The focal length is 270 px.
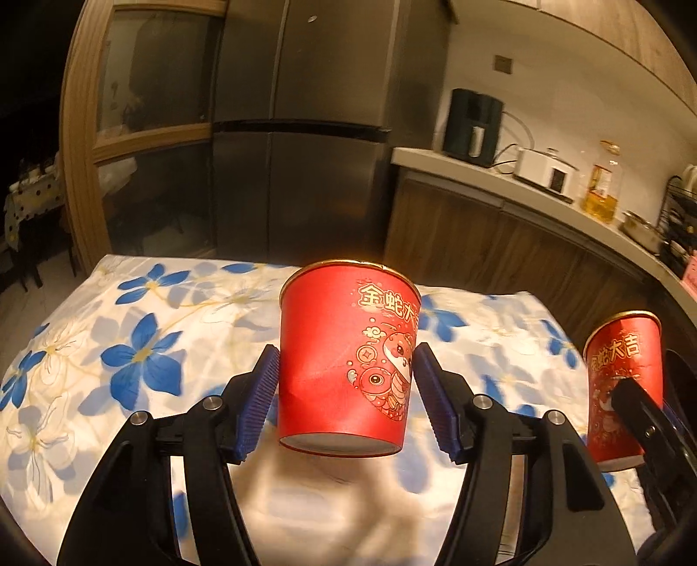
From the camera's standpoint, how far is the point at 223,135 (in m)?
0.83

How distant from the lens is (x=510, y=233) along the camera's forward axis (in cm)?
66.5

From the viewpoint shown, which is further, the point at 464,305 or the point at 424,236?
the point at 424,236

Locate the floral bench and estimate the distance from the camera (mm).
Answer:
(131, 327), 214 mm

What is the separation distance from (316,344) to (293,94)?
2.626ft

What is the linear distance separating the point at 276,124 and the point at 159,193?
1.939ft

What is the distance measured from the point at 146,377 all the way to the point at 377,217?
2.366 ft

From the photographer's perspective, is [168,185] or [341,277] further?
[168,185]

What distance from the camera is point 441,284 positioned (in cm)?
84.7

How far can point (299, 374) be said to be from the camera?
9.9cm

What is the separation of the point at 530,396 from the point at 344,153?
680 mm

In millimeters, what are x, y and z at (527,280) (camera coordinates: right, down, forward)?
(553, -13, 689)

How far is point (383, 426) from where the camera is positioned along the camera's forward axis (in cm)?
8.7

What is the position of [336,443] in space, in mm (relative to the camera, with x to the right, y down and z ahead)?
(-4, 61, 90)

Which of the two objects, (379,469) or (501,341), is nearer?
(379,469)

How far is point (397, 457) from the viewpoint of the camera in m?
0.16

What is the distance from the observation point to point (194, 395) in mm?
176

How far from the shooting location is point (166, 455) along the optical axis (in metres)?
0.06
